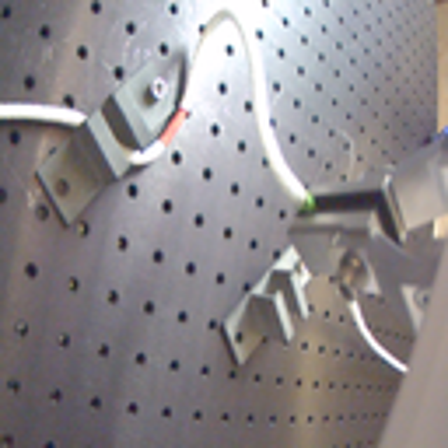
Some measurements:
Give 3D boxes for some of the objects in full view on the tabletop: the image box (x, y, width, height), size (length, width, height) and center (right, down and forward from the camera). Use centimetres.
gray metal bracket: [35, 56, 151, 168]; [11.2, 3.0, 2.6]; [-5.6, -4.4, 20.6] cm
gray metal bracket: [224, 245, 88, 119]; [8.7, 4.2, 3.0]; [4.3, 5.0, 27.5] cm

